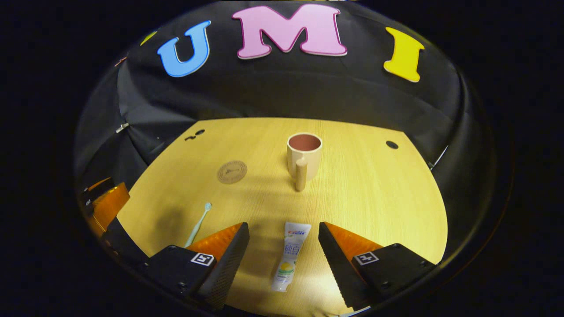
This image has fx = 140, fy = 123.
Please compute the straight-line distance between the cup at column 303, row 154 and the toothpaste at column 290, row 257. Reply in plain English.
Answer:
Around 235 mm.
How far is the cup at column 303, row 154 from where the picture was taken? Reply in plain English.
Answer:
Approximately 293 mm.
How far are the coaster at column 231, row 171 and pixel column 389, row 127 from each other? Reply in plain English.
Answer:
That's roughly 694 mm.
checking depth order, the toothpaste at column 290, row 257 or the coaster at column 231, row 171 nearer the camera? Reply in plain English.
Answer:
Looks like the toothpaste.
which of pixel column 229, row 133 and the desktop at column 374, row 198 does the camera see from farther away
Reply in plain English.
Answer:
I'd go with pixel column 229, row 133.
